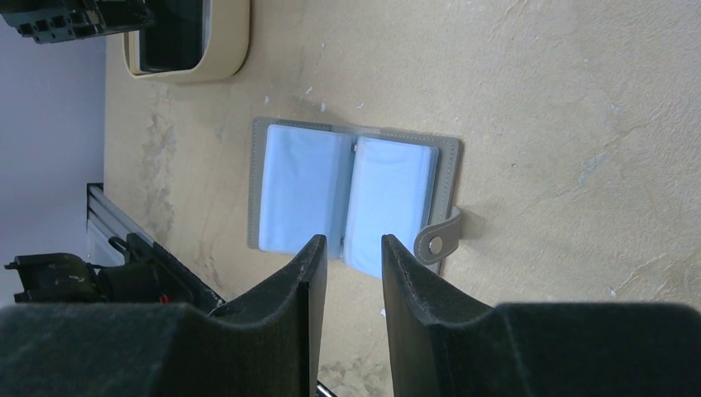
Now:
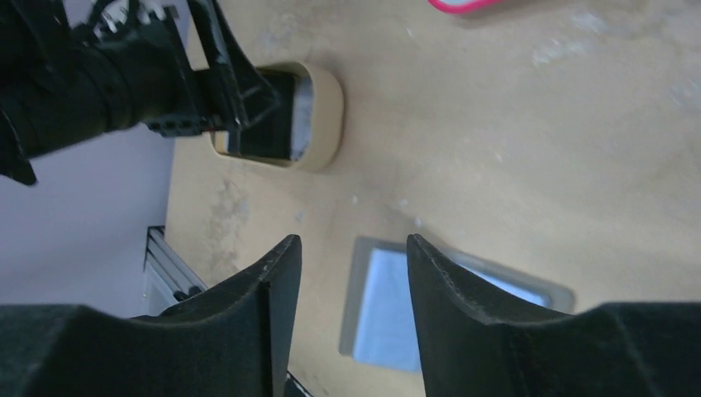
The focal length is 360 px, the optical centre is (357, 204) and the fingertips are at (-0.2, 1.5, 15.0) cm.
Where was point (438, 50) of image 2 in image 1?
out of view
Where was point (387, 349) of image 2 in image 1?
[292, 232]
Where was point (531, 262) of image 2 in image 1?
[421, 119]
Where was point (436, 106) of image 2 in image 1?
out of view
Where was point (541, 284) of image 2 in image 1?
[432, 139]
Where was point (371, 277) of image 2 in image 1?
[269, 155]
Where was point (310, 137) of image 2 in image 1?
[209, 37]
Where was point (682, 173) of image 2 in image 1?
out of view
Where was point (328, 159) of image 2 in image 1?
[238, 65]
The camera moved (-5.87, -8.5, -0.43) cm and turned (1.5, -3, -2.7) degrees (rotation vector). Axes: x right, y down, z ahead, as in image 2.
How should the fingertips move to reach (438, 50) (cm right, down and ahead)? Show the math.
Match in image 1: out of view, so can't triangulate
Estimated depth ≈ 27.6 cm
Right of the camera = (x − centre x) × depth ÷ focal length = (438 − 357) × 27.6 ÷ 360 = 6.2 cm
Down from the camera = (y − centre y) × depth ÷ focal length = (50 − 204) × 27.6 ÷ 360 = -11.8 cm
From the fingertips = (right, down, depth) − fingertips = (6.2, -11.8, 27.6) − (-0.2, 1.5, 15.0) = (6.4, -13.3, 12.6) cm
Between the fingers? no
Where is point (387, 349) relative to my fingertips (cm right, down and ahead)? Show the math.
Match in image 1: (292, 232)
Lens distortion: small
Corrected for the turn = (292, 232) rotated by (-1.5, 3, 2.7) degrees = (310, 239)
Parallax in y = 239 − 349 = -110 px
Pixels from centre = 239 − 204 = 35 px
Depth = (focal length × move down − pixels from centre × move ahead) ÷ parallax = (360 × (-8.5) − 35 × (-0.43)) ÷ (-110) = (-3060 − (-15.05)) ÷ (-110) = -3044.95 ÷ (-110) = 27.7 cm
Right of the camera = (x − centre x) × depth ÷ focal length = (387 − 357) × 27.7 ÷ 360 = 2.3 cm
Down from the camera = (y − centre y) × depth ÷ focal length = (349 − 204) × 27.7 ÷ 360 = 11.2 cm
From the fingertips = (right, down, depth) − fingertips = (2.3, 11.2, 27.7) − (-0.2, 1.5, 15.0) = (2.5, 9.7, 12.7) cm
Between the fingers? no
